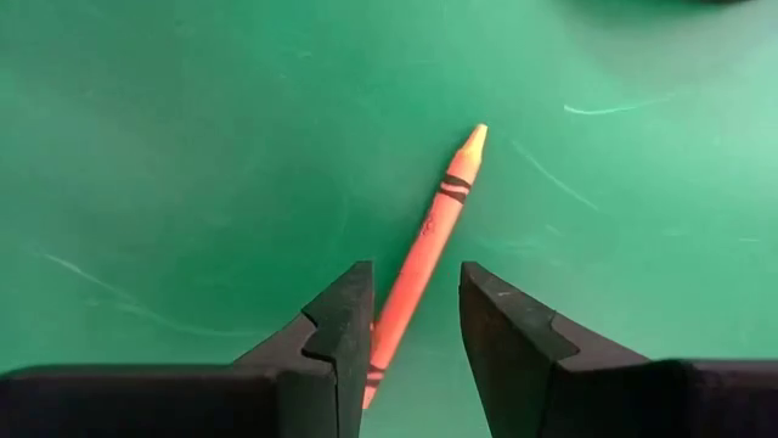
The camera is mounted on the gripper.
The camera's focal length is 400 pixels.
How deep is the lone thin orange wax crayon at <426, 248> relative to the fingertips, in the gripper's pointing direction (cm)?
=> 1.3
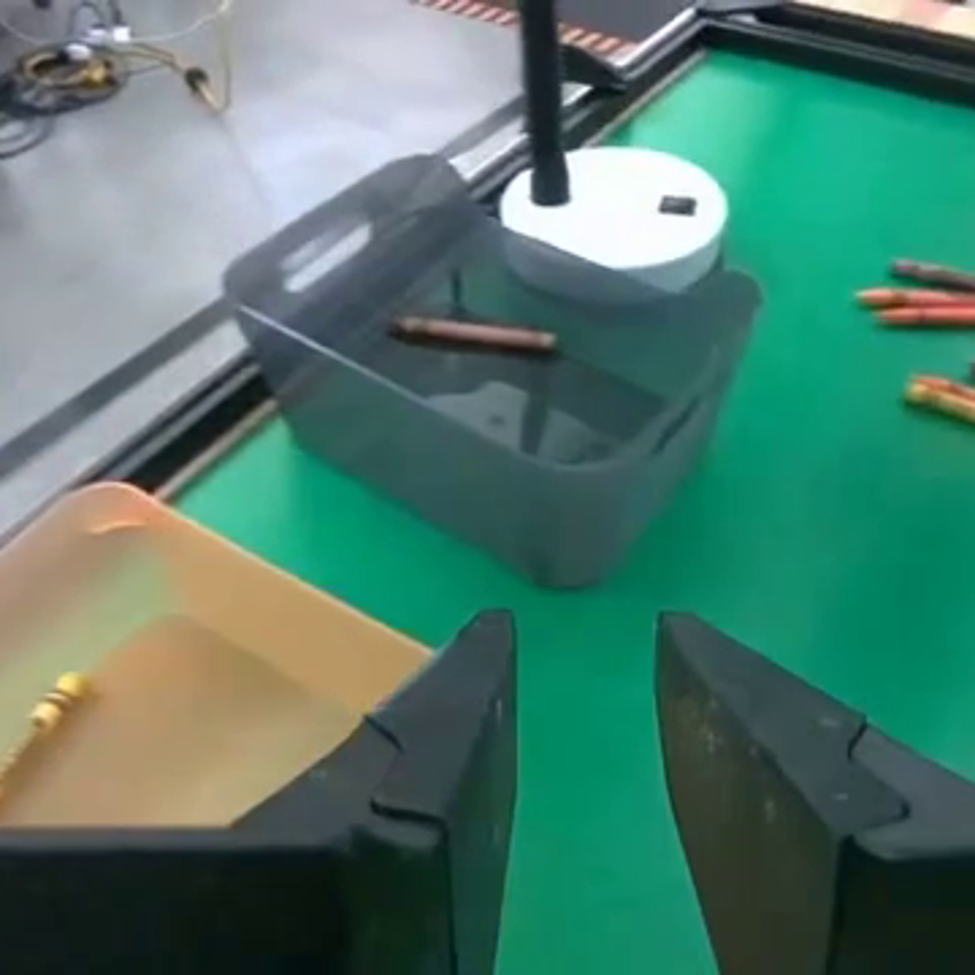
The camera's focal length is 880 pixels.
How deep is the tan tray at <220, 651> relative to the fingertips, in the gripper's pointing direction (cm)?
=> 20.4
